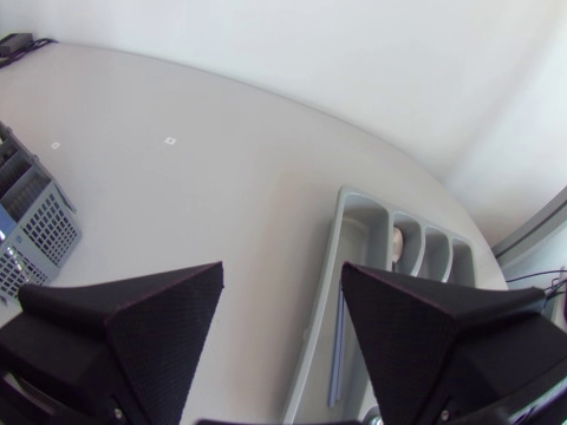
Depth to point (319, 222), please. Report lengths in cm. Format: JSON Answer: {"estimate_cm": 41.6}
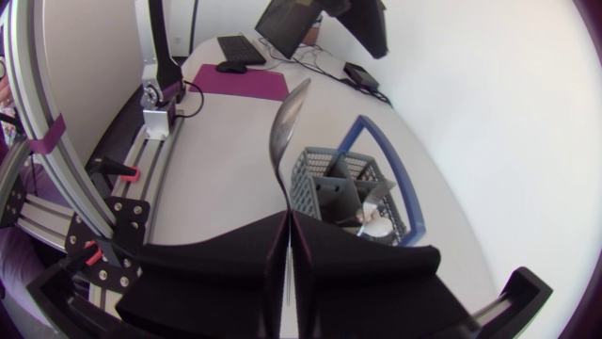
Depth to point (235, 39), please. Report lengths in cm. Format: JSON Answer: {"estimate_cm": 106.0}
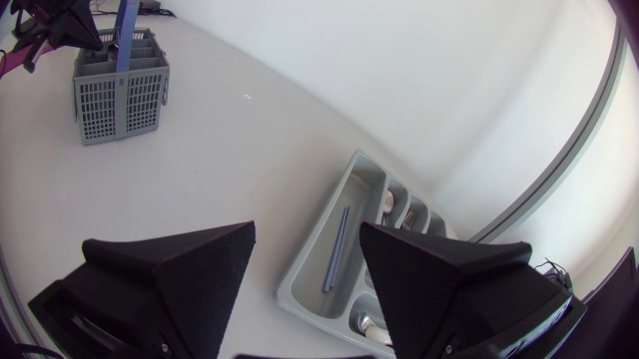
Depth to point (251, 177), please. Report lengths in cm. Format: JSON Answer: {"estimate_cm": 35.8}
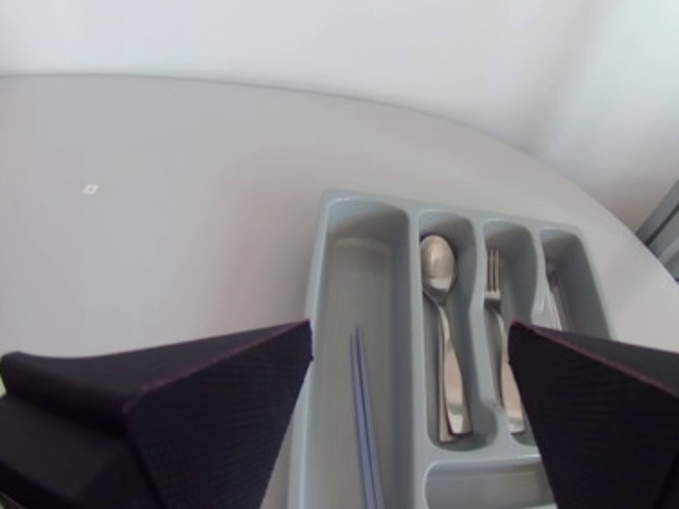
Depth to point (367, 432), please. Report lengths in cm. Format: JSON Answer: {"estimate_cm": 30.6}
